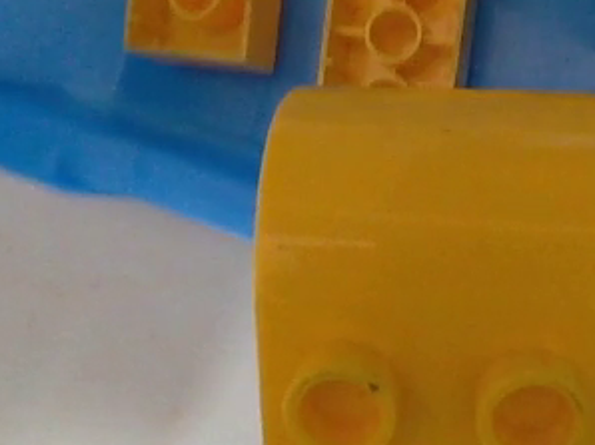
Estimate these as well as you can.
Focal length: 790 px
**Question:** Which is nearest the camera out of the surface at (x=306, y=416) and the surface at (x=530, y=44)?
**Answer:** The surface at (x=306, y=416) and the surface at (x=530, y=44) differ in depth, and the closer of them is the surface at (x=306, y=416).

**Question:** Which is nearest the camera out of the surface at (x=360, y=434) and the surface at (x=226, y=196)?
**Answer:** The surface at (x=360, y=434) and the surface at (x=226, y=196) differ in depth, and the closer of them is the surface at (x=360, y=434).

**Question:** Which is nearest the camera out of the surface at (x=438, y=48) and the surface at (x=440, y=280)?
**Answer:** The surface at (x=438, y=48) and the surface at (x=440, y=280) differ in depth, and the closer of them is the surface at (x=440, y=280).

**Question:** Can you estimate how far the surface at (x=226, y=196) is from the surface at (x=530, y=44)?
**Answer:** Taking depth into account, the surface at (x=530, y=44) and the surface at (x=226, y=196) are 8.5cm apart.

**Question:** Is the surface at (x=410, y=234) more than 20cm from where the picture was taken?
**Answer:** No.

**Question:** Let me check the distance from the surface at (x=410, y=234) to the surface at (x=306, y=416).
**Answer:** The surface at (x=410, y=234) and the surface at (x=306, y=416) sit about 2.0cm from each other.

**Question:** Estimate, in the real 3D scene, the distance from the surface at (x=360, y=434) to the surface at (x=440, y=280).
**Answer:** The Euclidean distance from the surface at (x=360, y=434) to the surface at (x=440, y=280) measures 1.7cm.

